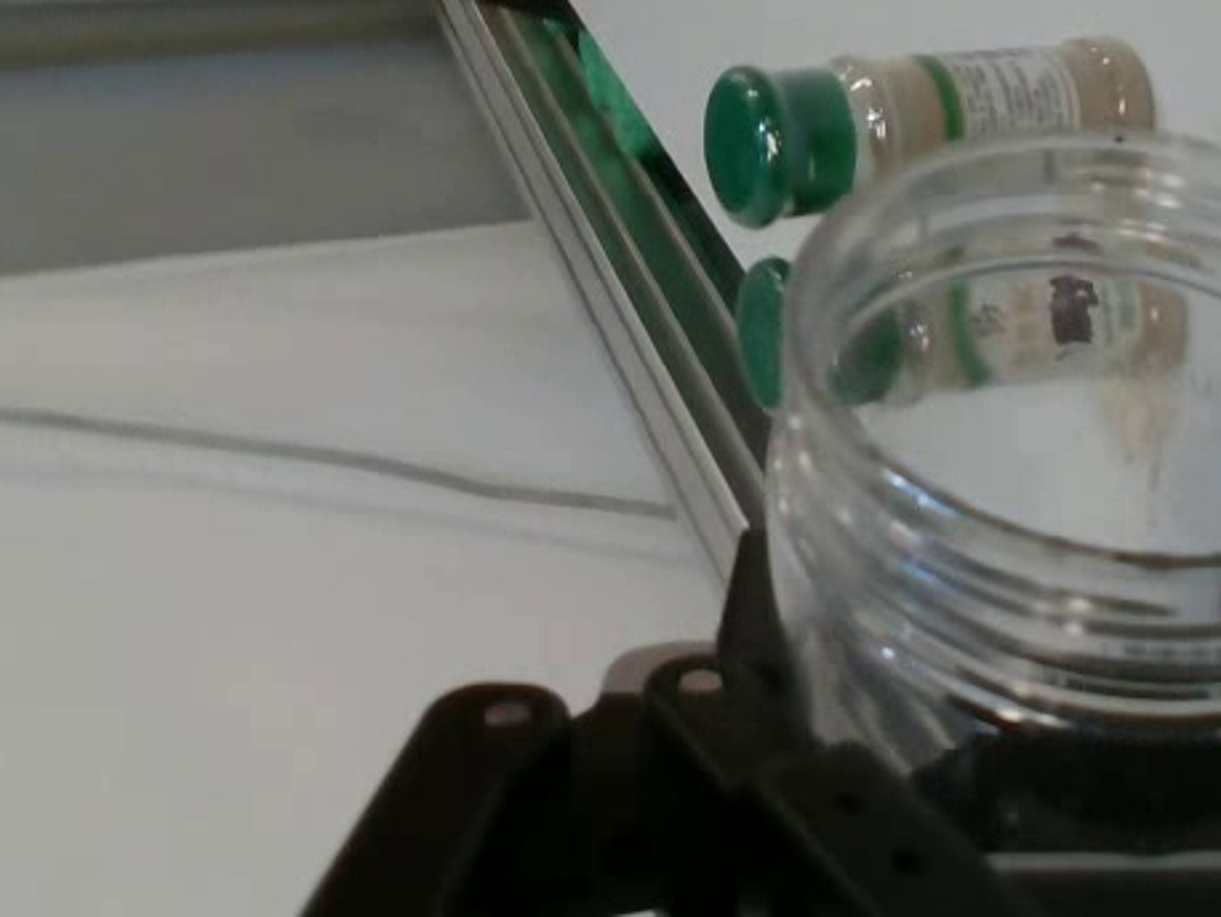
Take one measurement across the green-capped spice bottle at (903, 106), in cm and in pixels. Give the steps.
Real span: about 10.7 cm
Edge pixels: (707, 157), (1128, 49)
Apparent span = sqrt((1128 - 707)^2 + (157 - 49)^2) = 435 px
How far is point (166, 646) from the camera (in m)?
0.742
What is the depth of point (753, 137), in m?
0.356
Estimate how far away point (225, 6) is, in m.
1.157
